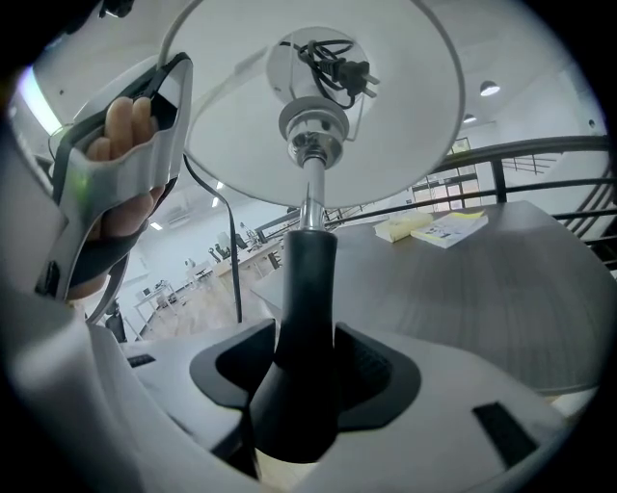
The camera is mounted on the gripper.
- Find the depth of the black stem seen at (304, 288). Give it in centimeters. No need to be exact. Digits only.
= 8
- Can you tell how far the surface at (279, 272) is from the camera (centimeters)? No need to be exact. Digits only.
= 72
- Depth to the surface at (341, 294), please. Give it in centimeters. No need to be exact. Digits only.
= 39
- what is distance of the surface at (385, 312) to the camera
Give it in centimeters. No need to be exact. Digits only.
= 27
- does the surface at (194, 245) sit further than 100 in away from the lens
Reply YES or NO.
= YES
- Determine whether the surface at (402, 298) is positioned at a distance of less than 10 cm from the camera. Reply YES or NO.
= NO
